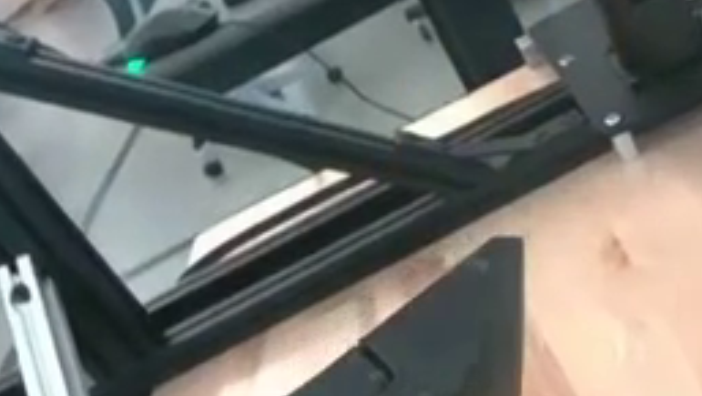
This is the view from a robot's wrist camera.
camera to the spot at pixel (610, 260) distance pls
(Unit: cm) About 41.5 cm.
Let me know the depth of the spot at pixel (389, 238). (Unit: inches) About 20.6 in.
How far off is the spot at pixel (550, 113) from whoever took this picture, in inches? About 21.4 in.
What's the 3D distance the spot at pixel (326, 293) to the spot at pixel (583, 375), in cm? About 20.2 cm.
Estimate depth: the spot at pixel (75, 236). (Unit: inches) About 20.8 in.
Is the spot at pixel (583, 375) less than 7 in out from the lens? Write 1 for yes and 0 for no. 0
